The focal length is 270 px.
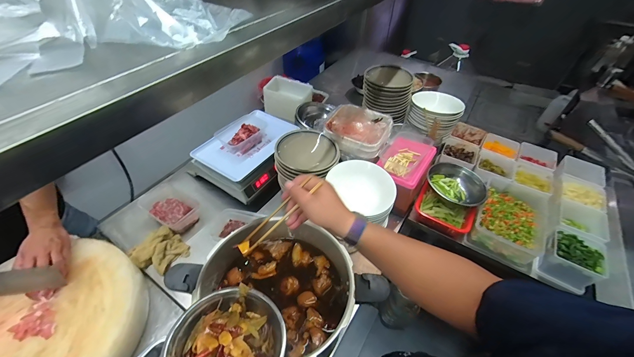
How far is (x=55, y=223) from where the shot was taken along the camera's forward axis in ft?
2.248

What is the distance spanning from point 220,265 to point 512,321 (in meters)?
0.565

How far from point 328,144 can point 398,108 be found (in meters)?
0.436

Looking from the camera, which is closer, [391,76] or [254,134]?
[254,134]

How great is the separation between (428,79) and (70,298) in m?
1.560

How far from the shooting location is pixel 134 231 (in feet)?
2.826

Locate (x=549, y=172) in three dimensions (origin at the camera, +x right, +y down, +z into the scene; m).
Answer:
(0.760, -0.020, 0.875)

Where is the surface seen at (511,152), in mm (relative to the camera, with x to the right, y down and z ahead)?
(732, -99, 1005)

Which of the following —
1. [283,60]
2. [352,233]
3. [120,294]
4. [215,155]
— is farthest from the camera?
[283,60]

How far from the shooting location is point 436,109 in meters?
1.183

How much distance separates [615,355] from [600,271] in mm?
620

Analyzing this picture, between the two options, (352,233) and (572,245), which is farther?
(572,245)

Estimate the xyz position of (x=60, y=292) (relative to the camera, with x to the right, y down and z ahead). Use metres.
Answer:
(-0.620, 0.275, 0.645)

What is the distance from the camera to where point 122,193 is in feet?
5.771

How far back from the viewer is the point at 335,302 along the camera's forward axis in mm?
602

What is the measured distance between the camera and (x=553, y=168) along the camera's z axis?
0.897m

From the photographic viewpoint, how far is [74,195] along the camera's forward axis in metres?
1.580

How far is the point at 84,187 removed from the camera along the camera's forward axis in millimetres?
1613

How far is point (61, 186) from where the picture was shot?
152.7 centimetres

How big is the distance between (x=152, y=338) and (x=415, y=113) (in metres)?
1.079

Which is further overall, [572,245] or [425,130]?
[425,130]

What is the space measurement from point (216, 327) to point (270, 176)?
22.31 inches

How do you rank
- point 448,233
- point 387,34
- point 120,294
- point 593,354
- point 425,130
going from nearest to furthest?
point 593,354
point 120,294
point 448,233
point 425,130
point 387,34
